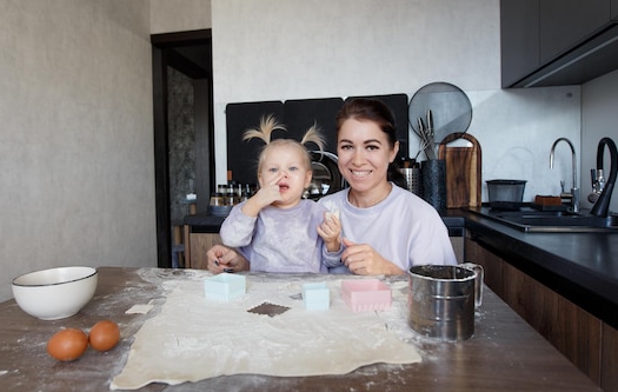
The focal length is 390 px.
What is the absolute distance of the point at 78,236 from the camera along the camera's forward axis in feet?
9.50

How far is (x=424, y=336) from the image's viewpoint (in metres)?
0.66

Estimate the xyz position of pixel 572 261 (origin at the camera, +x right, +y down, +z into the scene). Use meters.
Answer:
(0.66, 0.16, 0.95)

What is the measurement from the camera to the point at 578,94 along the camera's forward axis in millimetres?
2261

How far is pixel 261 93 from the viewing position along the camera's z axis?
8.71 feet

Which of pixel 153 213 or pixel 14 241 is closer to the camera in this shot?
pixel 14 241

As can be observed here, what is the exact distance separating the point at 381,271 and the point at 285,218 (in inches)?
16.5

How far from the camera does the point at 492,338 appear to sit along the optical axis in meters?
0.65

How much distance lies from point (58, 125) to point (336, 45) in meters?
2.00

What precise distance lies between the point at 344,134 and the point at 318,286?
2.37 feet

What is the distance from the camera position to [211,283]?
2.83 ft

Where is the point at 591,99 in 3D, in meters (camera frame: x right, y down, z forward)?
(1.60, -0.55, 2.13)

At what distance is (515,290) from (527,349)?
2.96 feet

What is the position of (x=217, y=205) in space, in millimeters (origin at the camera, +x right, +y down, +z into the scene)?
(-567, 57, 2400)

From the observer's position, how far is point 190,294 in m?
0.89

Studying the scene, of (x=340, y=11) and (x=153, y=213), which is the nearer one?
(x=340, y=11)

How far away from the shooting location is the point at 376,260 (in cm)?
108

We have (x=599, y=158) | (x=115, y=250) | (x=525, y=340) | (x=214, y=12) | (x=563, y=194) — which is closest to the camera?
(x=525, y=340)

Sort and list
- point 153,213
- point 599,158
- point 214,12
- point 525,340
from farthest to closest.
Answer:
point 153,213
point 214,12
point 599,158
point 525,340

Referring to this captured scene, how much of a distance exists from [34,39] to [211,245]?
5.92ft

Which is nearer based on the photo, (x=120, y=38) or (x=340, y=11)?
(x=340, y=11)

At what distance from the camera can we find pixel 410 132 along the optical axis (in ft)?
8.15

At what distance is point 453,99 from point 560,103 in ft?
2.06
